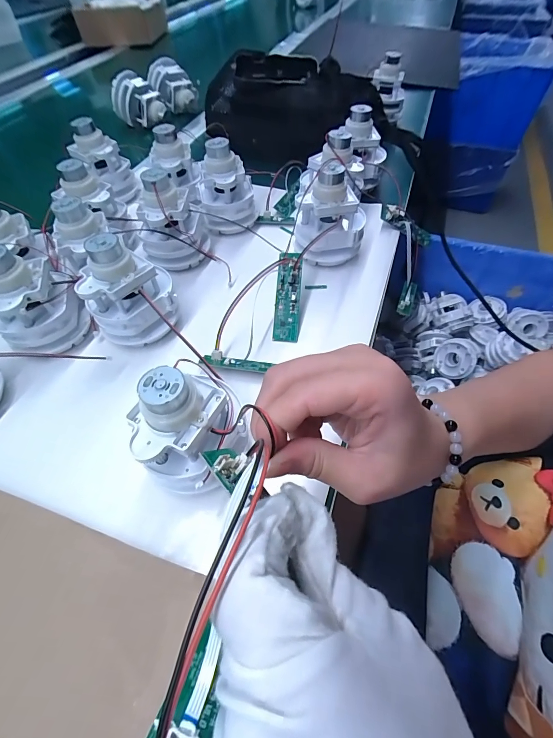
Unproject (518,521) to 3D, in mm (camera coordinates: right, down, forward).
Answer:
(182, 115, 254)

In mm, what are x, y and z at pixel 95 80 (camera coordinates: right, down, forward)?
(-538, -856, 1002)

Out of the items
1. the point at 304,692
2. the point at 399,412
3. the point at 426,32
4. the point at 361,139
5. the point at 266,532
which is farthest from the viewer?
the point at 426,32

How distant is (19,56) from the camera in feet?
3.456

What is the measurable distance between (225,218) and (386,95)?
15.99 inches

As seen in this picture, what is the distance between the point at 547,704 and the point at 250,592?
8.52 inches

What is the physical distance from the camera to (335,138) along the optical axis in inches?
13.33

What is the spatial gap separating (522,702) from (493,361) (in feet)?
1.658

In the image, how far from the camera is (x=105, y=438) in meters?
0.259

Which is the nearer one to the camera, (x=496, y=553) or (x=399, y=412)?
(x=399, y=412)

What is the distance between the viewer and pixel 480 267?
0.684m

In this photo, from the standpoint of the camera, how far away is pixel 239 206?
1.199ft

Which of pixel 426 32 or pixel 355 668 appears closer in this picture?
pixel 355 668

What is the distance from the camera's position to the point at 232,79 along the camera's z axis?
0.426 metres

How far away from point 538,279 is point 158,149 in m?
0.718

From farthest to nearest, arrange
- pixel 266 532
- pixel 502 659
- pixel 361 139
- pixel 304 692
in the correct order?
pixel 361 139 > pixel 502 659 > pixel 266 532 > pixel 304 692

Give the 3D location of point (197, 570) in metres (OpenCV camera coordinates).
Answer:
(-0.045, 0.115, 0.193)

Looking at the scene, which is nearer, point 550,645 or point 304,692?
point 304,692

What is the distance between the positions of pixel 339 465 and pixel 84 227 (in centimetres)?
28.4

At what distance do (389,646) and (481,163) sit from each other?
2.125 metres

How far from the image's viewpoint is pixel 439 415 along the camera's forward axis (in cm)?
18.0

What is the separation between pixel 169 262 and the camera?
341mm

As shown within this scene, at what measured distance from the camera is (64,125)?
45.24 inches
